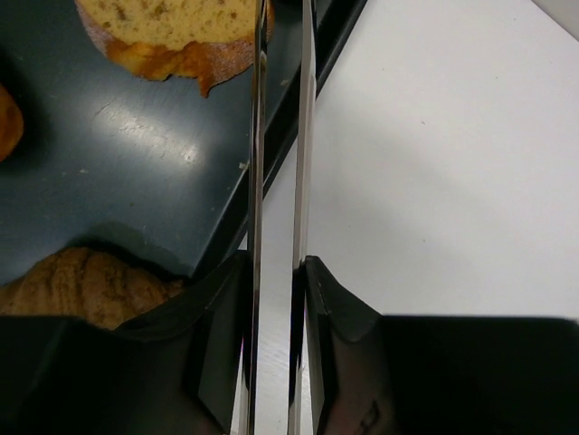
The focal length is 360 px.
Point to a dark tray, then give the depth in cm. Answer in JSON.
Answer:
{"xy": [136, 155], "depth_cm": 22.1}

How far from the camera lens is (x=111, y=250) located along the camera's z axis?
23.2cm

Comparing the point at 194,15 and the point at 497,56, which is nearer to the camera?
the point at 194,15

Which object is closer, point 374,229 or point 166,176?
point 166,176

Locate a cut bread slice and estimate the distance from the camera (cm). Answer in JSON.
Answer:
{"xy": [172, 32], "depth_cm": 18.7}

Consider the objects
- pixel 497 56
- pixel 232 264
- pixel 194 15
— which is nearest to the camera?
pixel 232 264

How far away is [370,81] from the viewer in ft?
0.770

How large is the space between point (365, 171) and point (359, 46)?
81 mm

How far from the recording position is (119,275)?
0.683ft

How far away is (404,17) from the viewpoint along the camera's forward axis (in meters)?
0.229

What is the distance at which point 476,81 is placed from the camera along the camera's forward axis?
0.245 m

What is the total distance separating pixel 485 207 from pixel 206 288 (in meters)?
0.242

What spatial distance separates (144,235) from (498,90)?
26.5cm

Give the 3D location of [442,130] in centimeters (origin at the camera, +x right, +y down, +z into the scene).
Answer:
(10.8, -6.4, 25.0)

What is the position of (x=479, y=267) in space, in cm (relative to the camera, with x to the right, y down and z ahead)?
(15.1, 3.7, 28.1)

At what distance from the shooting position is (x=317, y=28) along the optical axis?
22.0 cm

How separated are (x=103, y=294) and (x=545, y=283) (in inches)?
13.07

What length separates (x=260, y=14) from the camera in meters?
0.191

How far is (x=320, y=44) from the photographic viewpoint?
0.722ft
